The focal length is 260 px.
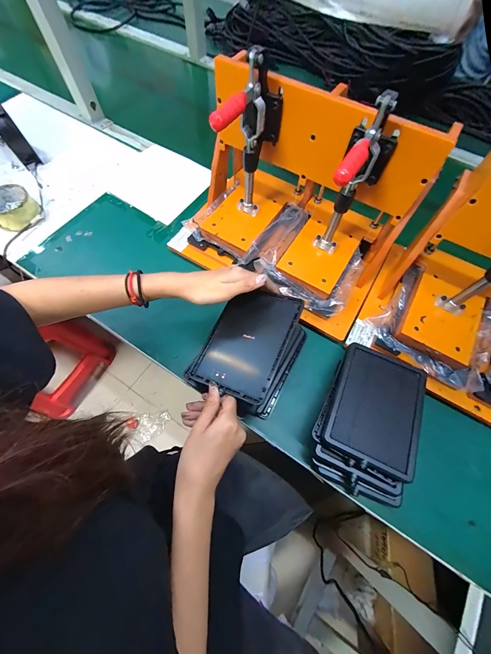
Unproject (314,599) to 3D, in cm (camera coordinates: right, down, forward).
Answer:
(21.3, 84.5, 81.4)

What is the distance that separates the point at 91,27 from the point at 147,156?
865 mm

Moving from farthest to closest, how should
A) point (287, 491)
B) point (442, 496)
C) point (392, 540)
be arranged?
point (392, 540)
point (287, 491)
point (442, 496)

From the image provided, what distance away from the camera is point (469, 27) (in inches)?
40.70

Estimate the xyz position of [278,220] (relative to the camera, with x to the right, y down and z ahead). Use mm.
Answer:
(63, -201, 495)

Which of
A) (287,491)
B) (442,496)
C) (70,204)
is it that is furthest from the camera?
(70,204)

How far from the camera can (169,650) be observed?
22.4 cm

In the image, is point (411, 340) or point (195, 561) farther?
point (411, 340)

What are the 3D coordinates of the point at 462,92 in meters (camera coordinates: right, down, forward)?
(0.579, -0.626, 0.700)

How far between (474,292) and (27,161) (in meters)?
0.958

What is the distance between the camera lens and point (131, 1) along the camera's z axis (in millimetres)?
1013

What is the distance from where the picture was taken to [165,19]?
3.361ft

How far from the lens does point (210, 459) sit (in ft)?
0.961

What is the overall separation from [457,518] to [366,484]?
0.175m

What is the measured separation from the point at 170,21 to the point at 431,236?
135.1cm

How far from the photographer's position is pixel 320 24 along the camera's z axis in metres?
0.819

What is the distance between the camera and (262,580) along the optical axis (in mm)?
511

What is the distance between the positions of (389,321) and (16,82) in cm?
124.1

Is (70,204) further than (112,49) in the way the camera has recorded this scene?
No

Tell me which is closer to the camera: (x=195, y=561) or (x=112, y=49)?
(x=195, y=561)

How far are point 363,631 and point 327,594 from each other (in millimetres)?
175

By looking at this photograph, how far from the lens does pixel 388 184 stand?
36.5cm

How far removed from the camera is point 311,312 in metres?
0.446
